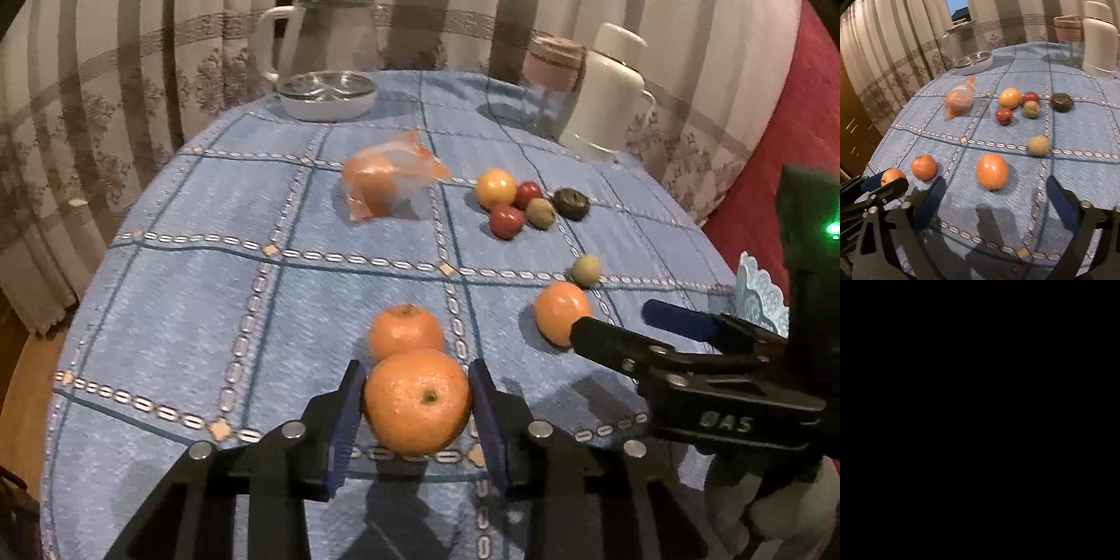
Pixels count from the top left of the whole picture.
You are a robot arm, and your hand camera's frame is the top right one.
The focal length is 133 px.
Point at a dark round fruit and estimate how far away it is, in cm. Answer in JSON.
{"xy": [1062, 102], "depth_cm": 19.6}
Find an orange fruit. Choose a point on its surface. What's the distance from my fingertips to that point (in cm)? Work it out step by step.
Where the fingertips would meet: at (995, 177), depth ≈ 12.9 cm
Orange fruit: at (992, 171), depth ≈ 13.4 cm
Ahead = object depth - fingertip depth = 13.4 - 12.9 = 0.5 cm
Right of the fingertips ≈ -0.3 cm
Down from the fingertips ≈ -0.5 cm
Straight-line distance = √(ahead² + right² + down²) = √(0.5² + (-0.3)² + (-0.5)²) = 0.8 cm
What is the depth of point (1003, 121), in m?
0.206
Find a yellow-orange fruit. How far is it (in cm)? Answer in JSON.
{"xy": [1009, 98], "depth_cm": 21.9}
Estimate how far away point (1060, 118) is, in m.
0.198
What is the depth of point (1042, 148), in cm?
15.3
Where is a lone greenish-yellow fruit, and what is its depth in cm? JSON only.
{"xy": [1038, 145], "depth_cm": 15.4}
